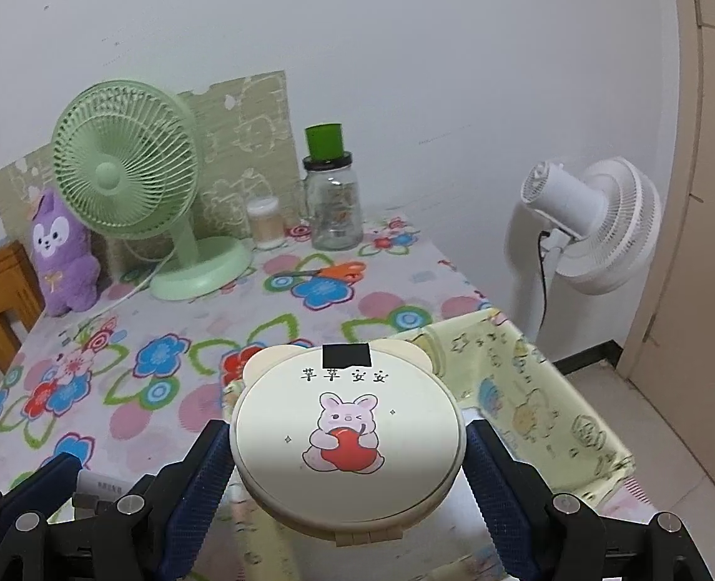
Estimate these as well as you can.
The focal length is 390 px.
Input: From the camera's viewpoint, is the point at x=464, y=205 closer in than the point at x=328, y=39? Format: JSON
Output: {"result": false}
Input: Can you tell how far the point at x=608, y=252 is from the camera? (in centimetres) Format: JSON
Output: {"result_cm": 57.2}
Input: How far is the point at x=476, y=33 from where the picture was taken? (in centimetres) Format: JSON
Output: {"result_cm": 57.9}
